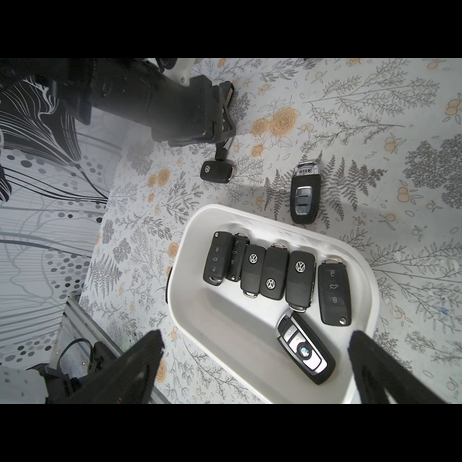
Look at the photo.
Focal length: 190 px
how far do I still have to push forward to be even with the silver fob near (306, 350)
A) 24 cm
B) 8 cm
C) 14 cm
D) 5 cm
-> B
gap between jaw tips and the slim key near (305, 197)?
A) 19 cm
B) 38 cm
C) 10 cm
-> A
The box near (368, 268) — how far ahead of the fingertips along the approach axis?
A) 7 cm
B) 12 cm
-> A
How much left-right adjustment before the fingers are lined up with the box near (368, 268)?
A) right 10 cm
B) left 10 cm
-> A
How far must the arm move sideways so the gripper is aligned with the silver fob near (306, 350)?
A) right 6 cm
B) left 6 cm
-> A
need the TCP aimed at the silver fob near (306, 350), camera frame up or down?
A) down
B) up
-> A
